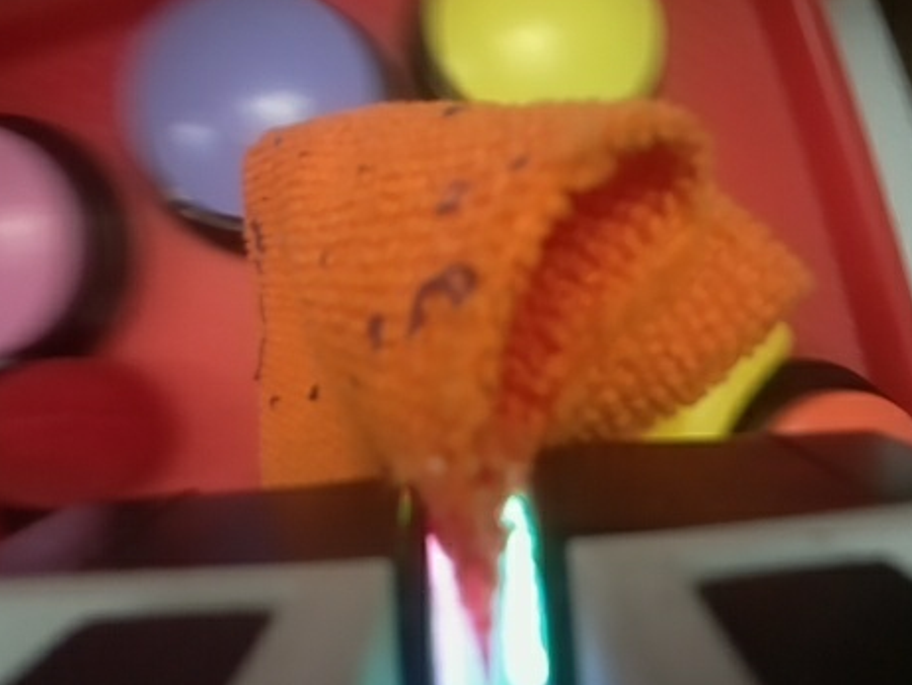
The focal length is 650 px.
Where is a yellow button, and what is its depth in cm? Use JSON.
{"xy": [541, 4], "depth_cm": 19.1}
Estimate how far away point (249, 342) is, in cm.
21.0
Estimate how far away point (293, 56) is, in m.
0.182
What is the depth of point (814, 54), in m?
0.227
